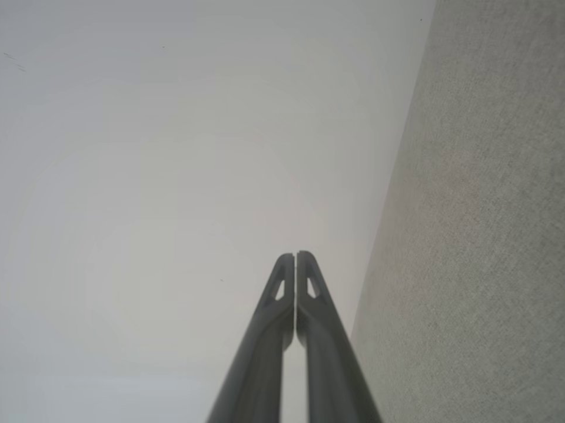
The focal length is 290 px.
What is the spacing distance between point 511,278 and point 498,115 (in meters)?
0.11

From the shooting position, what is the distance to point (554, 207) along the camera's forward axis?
0.15 metres

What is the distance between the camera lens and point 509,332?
0.18 meters

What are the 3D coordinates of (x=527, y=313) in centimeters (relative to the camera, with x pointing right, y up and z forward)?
(14.7, -6.1, 16.5)

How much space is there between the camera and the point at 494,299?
0.19m

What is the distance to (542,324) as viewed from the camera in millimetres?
155

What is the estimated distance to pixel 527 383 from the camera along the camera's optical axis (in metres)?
0.16

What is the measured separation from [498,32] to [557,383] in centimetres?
22.4

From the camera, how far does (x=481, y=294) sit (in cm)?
20.7

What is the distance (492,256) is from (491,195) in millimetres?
43

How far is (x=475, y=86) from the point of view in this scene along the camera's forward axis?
21.8 centimetres

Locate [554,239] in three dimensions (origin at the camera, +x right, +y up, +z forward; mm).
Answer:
(147, -16, 148)

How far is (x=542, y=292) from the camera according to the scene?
0.508 ft

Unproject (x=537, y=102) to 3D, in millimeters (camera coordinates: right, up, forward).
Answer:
(148, 63, 158)

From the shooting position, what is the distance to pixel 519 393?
6.66 inches

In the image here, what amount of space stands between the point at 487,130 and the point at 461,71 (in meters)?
0.07

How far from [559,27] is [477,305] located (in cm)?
18.3

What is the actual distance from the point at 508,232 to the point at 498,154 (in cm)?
5.4
